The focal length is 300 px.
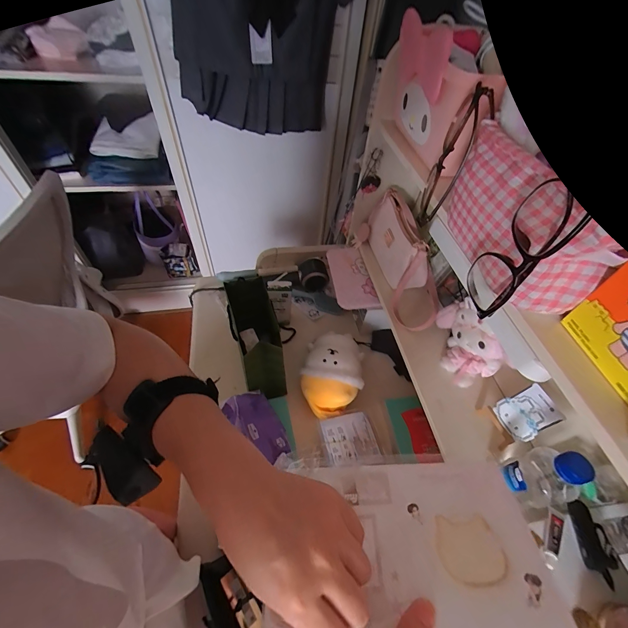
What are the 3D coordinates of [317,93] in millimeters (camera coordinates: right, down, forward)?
(12, -734, 1015)

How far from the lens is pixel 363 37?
0.914 meters

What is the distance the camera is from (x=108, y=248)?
142.8cm

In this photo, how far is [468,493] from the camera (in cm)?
26.9

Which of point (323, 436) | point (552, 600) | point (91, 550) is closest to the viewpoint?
point (552, 600)

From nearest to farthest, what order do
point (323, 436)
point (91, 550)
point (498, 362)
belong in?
point (91, 550) → point (498, 362) → point (323, 436)

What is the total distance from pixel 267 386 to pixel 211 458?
14.96 inches

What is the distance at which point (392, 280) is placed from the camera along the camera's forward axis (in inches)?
25.46

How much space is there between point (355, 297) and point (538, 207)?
45.4cm

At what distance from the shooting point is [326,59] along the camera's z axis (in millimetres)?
961

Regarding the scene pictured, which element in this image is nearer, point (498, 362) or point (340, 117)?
point (498, 362)

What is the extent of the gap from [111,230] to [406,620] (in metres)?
1.657

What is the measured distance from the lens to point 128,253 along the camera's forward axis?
148.8cm

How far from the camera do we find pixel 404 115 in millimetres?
510

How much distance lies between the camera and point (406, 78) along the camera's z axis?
0.480m

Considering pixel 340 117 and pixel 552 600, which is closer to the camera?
pixel 552 600

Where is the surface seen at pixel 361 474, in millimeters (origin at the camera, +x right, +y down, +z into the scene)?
(46, 155, 293)

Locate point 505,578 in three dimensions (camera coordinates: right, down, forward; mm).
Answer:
(138, 191, 220)

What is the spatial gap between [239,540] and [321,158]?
1.321 meters

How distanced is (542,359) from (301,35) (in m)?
1.045

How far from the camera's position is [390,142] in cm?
57.8

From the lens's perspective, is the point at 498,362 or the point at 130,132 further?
the point at 130,132

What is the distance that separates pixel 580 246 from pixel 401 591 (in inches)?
11.66
